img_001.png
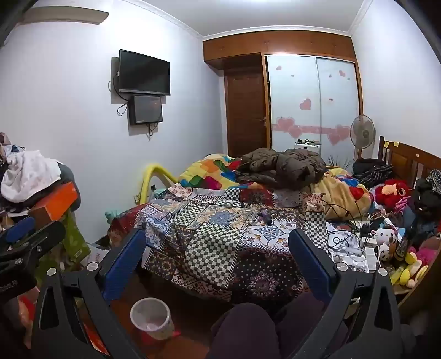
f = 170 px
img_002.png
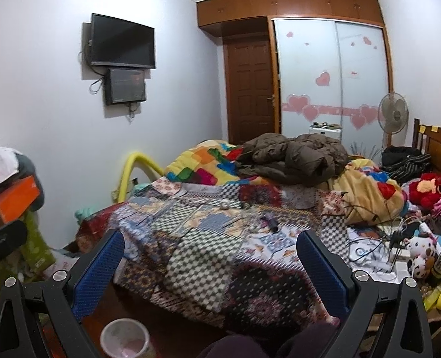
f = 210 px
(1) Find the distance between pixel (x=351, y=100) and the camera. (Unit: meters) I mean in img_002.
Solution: It's 1.97 metres away.
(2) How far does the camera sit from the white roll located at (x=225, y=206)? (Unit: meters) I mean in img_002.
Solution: That's 0.83 metres.
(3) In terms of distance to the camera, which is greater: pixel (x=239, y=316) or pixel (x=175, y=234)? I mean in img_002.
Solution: Pixel (x=175, y=234) is further.
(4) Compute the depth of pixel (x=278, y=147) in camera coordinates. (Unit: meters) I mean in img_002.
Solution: I'd estimate 0.92 metres.
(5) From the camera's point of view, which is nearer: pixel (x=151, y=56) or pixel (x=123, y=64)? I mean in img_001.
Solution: Pretty sure it's pixel (x=123, y=64).
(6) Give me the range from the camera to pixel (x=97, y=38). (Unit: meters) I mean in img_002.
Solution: Looks like 0.99 metres.
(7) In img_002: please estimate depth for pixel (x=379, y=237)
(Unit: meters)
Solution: The depth is 0.66 metres.
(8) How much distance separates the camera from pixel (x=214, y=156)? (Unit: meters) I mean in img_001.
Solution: Looks like 1.45 metres.
